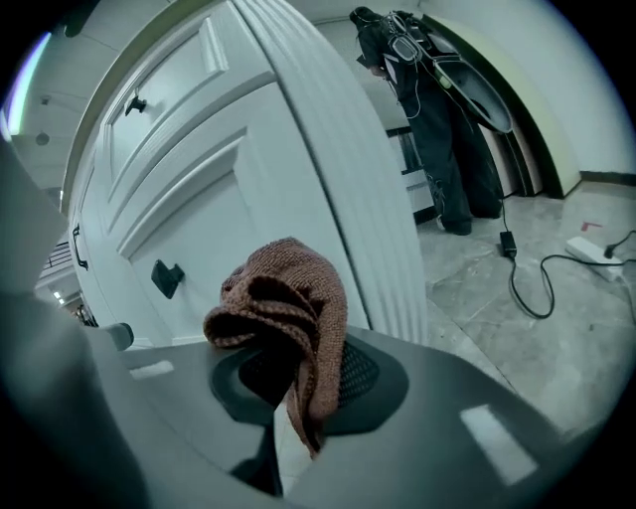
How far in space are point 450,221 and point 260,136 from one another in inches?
38.31

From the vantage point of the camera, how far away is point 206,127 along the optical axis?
0.077 m

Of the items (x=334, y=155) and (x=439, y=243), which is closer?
(x=334, y=155)

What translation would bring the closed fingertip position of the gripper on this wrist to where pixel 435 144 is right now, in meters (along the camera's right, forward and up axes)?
(0.610, 0.452, 0.593)

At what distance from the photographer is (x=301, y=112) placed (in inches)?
3.02

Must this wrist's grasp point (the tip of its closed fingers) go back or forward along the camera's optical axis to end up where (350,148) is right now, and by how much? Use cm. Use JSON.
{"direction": "back", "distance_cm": 2.4}

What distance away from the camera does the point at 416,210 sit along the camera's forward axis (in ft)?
3.251

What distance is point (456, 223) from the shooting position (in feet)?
2.083

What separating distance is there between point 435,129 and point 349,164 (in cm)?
90.6

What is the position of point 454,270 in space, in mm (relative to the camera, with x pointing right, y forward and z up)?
(487, 425, -77)

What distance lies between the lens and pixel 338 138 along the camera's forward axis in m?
0.081

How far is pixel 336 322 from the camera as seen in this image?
7.8 centimetres

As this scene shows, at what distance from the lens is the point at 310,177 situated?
0.287ft

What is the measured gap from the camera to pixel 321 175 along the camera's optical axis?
8.7 centimetres

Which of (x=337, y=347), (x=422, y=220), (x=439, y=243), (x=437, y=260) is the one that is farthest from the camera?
(x=422, y=220)

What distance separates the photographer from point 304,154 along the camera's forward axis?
0.084 m

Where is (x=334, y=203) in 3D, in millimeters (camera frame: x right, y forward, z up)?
(10, 91, 29)

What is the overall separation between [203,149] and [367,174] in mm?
118

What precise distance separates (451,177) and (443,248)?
36.5 cm

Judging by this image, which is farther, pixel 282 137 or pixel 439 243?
pixel 439 243

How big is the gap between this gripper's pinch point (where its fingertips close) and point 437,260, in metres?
0.658

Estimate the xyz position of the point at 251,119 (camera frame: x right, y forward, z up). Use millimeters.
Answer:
(-45, 78, 88)

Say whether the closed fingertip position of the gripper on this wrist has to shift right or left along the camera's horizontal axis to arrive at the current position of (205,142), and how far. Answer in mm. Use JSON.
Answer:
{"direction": "left", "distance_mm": 76}

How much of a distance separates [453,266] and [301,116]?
64.9cm

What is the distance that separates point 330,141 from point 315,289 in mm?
90

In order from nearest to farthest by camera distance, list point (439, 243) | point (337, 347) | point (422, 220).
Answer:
point (337, 347) → point (439, 243) → point (422, 220)

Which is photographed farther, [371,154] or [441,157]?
[441,157]
